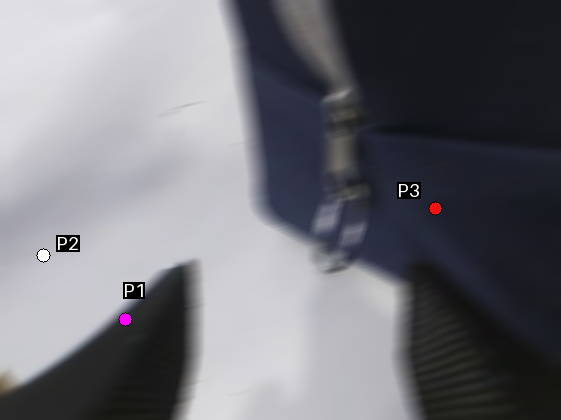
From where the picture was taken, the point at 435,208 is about 0.131 m away.
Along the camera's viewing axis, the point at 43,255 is 0.263 m out.
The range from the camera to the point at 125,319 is 0.094 m.
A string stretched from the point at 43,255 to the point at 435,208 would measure 0.203 m.
